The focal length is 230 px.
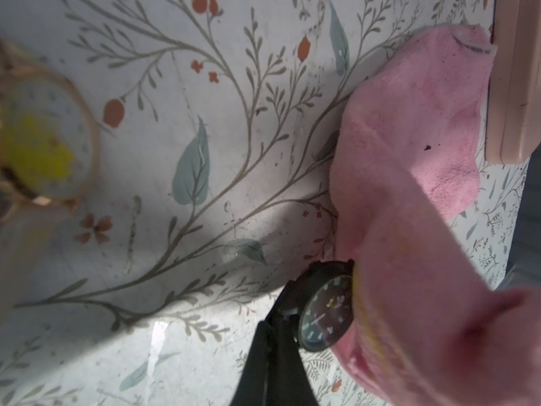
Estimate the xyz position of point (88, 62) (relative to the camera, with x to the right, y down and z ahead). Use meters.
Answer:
(-0.056, -0.040, 0.070)

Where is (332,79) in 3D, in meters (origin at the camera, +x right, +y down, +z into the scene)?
(0.033, -0.061, 0.120)

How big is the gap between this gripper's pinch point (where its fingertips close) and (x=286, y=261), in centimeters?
4.1

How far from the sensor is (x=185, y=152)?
90 mm

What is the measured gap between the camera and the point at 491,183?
286mm

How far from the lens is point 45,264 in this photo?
74mm

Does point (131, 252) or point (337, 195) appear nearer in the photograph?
point (131, 252)

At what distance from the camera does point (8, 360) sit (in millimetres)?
75

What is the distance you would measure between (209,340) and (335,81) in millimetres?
142

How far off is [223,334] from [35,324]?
73 mm

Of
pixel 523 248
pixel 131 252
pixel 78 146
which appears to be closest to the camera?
pixel 78 146

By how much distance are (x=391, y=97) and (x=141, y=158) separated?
135 millimetres

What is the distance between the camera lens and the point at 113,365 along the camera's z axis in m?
0.093

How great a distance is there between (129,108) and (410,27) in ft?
0.556

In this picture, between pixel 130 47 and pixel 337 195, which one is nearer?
pixel 130 47

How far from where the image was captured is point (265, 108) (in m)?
0.104

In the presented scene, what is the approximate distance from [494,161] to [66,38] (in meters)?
0.357

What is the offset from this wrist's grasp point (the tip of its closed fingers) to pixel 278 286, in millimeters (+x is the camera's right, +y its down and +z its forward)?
(4, -6, 36)

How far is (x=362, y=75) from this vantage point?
131mm

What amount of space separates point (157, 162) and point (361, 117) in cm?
10.3

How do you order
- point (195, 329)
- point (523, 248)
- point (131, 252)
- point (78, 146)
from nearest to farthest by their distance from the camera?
point (78, 146) < point (131, 252) < point (195, 329) < point (523, 248)

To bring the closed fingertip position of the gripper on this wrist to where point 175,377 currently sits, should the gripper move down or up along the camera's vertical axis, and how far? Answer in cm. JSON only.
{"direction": "down", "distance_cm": 2.8}

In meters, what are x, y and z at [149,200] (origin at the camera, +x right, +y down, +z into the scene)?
(-0.046, -0.001, 0.087)

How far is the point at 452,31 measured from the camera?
0.516 ft

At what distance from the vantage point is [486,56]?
0.570 feet

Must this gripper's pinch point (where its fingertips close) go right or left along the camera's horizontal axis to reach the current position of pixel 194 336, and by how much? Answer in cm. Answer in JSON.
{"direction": "left", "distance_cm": 3.7}

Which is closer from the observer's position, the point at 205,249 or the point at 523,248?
the point at 205,249
